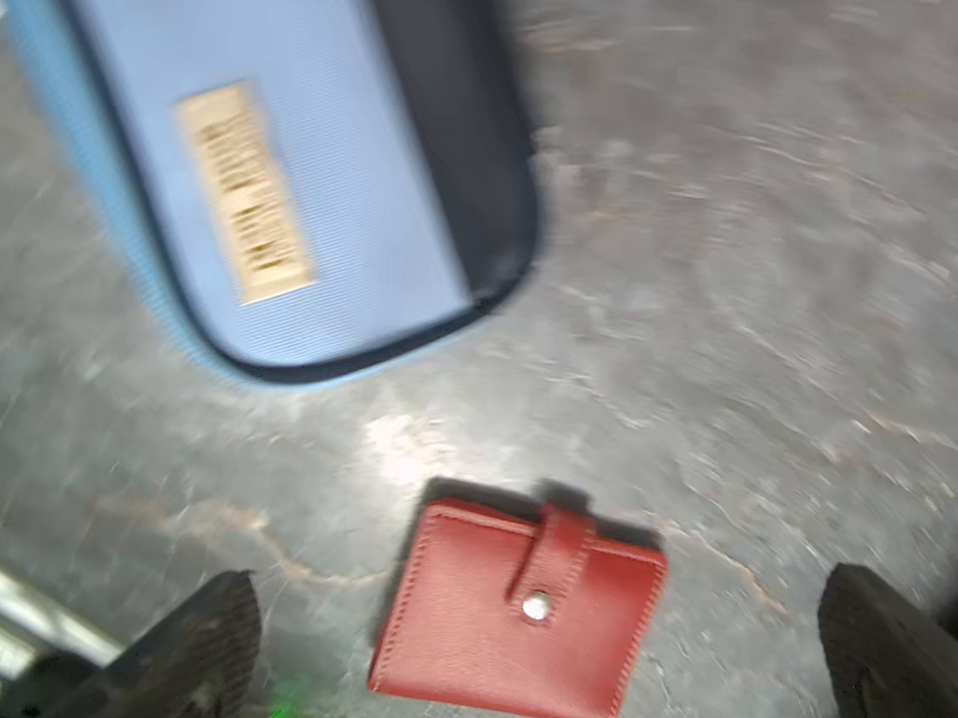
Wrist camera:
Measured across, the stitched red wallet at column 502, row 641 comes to 0.106 meters.
